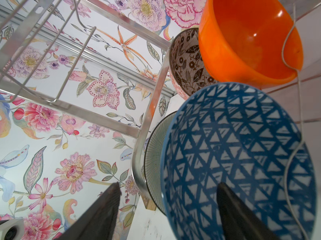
Q1. Estimate how far the orange bowl at (250, 37) sits to the left or right of the gripper tips. [millimetres]
A1. 101 mm right

Q2. Left or right: where is the blue triangle bowl at (240, 145) relative to the jaws?
A2. right

Q3. Which direction along the image's vertical axis must the gripper shift to point at the orange bowl at (250, 37)?
A3. up

Q4. How deep is the blue triangle bowl at (240, 145) relative to the fingertips, in the gripper's pointing direction in millimetres?
A4. 46 mm

